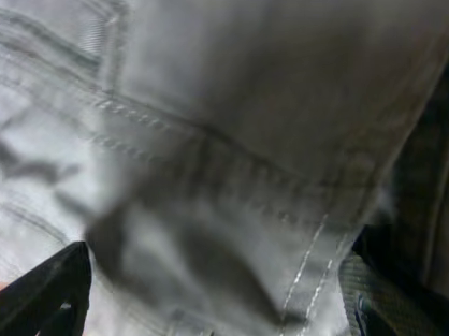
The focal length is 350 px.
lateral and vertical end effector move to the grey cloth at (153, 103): 1 centimeter left and 5 centimeters up
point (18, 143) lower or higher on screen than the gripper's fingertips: higher
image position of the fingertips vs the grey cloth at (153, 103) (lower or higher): lower
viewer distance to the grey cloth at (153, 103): 7 centimeters
